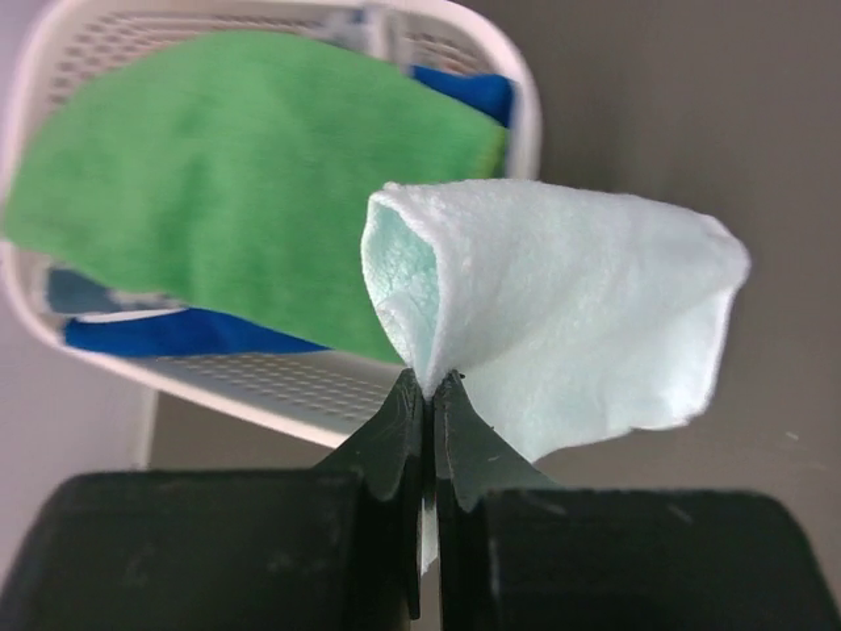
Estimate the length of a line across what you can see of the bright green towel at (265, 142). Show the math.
True span ~ 14.2 cm
Opposite edges: (220, 310), (295, 35)
Span in pixels = sqrt((295 - 220)**2 + (310 - 35)**2) = 285 px
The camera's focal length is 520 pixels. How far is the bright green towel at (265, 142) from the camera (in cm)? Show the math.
Depth = focal length * true span / span in pixels = 520 * 14.2 / 285 = 25.9 cm
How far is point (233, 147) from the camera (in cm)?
24.4
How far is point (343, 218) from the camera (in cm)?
23.5
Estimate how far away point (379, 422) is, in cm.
10.2
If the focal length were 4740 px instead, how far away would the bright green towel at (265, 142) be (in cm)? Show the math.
Depth = focal length * true span / span in pixels = 4740 * 14.2 / 285 = 236.2 cm
